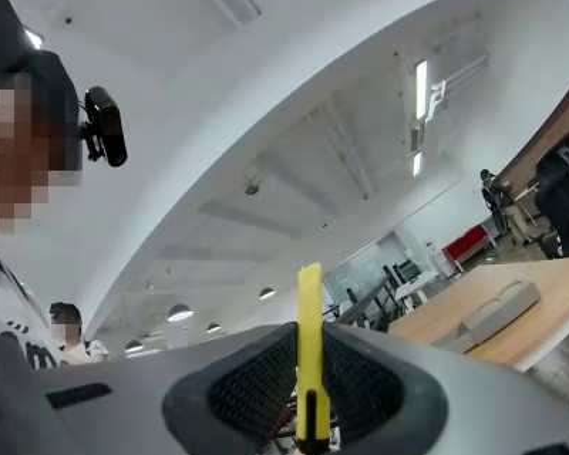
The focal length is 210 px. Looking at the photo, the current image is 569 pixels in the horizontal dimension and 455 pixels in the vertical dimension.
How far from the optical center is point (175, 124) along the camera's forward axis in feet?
5.923

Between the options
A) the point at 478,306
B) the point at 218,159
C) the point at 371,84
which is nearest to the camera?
the point at 478,306

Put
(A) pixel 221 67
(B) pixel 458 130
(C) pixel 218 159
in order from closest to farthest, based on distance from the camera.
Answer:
(C) pixel 218 159, (A) pixel 221 67, (B) pixel 458 130

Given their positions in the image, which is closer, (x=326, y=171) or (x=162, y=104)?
(x=162, y=104)

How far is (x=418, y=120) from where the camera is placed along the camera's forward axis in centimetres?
301.3

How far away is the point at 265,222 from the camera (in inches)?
214.89

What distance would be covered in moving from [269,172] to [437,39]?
350.2 centimetres

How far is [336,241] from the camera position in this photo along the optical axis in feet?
23.494

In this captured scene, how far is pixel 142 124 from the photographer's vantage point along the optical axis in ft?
7.138

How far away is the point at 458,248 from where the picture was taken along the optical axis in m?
4.460

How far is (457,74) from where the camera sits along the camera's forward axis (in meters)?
2.213

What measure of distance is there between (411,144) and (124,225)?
494.3 cm

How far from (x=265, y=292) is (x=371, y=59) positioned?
21.231 ft

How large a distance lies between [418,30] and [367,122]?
2.881 m

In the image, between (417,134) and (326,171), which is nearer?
(417,134)

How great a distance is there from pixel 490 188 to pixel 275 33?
13.819ft

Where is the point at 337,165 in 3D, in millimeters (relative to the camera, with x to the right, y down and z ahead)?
(1176, -1384, 4561)

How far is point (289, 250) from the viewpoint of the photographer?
783.6 cm

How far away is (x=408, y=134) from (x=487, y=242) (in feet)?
11.637

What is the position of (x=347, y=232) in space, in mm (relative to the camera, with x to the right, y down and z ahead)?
(2113, 179, 6976)

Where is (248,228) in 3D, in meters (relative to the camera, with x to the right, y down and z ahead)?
(-0.898, 0.021, 5.302)

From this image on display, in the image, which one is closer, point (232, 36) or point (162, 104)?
point (232, 36)

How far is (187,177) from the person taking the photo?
147.8cm
